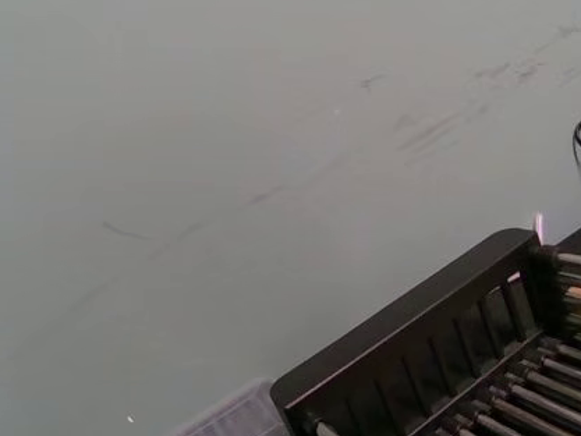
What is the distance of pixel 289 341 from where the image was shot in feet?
1.521

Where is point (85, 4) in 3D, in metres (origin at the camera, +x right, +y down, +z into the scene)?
(-0.130, -0.136, 0.344)

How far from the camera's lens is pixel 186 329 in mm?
428

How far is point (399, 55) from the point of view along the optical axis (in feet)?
1.449

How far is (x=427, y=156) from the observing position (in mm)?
475

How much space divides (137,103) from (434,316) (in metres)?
0.254

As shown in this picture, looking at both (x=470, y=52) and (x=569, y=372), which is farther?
(x=470, y=52)

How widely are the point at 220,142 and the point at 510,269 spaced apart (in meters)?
0.232

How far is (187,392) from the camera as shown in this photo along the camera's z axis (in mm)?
441

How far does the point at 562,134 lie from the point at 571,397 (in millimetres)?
274

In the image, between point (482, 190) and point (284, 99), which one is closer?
point (284, 99)

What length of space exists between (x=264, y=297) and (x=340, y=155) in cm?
12.9

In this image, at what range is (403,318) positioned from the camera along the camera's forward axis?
1.293ft

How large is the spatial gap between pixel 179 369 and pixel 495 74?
14.48 inches

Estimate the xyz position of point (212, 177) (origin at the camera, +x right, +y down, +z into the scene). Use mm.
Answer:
(-57, -30, 406)

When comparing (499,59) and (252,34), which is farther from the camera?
(499,59)

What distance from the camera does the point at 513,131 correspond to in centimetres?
50.9

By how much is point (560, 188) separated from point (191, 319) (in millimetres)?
383

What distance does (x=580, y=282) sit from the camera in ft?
1.272

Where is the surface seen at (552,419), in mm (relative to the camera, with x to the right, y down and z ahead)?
(170, 131, 361)

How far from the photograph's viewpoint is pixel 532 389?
39.1cm
